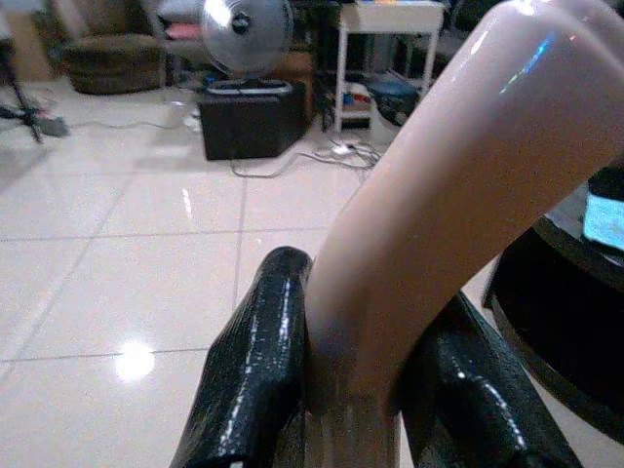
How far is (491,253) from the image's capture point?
0.06 m

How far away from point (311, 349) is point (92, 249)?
4.530 feet

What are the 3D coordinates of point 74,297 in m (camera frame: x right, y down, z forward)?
(-0.647, 0.187, 1.081)

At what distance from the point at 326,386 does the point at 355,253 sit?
25mm

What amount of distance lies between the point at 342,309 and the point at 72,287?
126.2 cm

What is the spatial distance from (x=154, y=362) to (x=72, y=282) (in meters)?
0.41

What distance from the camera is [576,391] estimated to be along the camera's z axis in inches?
33.33

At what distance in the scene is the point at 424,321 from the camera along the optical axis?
61 millimetres

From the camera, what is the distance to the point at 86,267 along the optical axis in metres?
1.18

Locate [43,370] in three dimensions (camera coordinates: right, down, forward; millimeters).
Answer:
(-608, 322, 900)

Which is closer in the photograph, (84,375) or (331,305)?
(331,305)

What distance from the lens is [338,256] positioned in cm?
6.5

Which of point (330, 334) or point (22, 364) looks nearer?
point (330, 334)

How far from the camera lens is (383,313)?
0.198 ft

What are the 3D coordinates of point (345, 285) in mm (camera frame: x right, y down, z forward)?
(5, 9, 62)

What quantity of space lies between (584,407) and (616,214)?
0.41m

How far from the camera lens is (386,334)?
62 millimetres

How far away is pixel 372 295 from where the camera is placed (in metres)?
0.06

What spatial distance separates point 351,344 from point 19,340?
117.9cm

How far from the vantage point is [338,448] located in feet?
0.25
